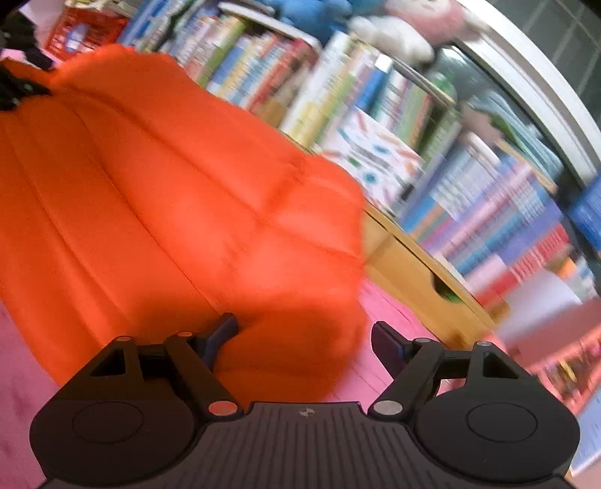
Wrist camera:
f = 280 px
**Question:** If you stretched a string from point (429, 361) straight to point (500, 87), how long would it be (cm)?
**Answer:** 63.3

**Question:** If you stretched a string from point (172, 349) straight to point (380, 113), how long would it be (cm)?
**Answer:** 41.5

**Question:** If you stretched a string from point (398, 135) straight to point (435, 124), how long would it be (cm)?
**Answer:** 6.4

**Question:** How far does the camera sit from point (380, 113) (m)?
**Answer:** 0.373

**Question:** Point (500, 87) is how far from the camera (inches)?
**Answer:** 15.9

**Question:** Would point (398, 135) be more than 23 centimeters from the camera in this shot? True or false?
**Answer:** true

